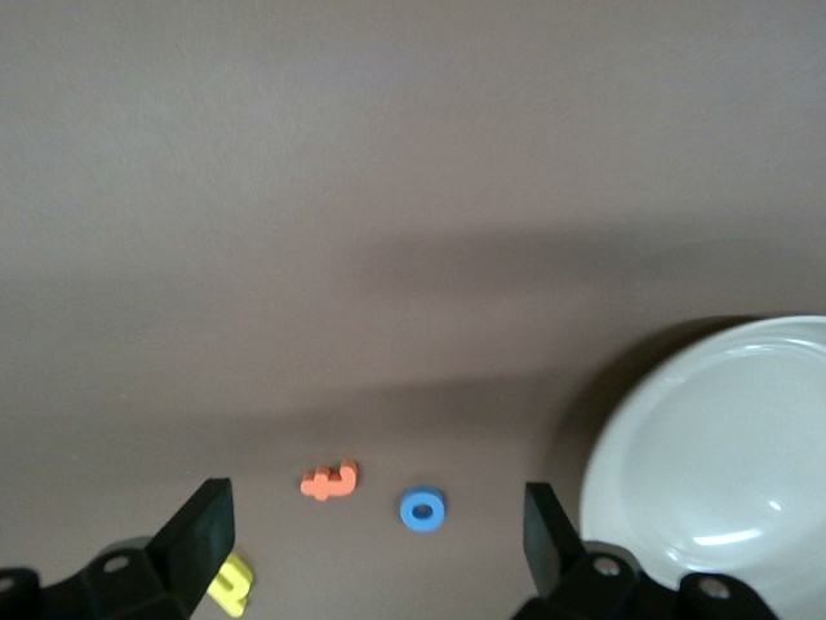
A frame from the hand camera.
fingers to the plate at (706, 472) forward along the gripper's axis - 0.105 m
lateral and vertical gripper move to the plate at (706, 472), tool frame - right: 0.173 m and down: 0.042 m
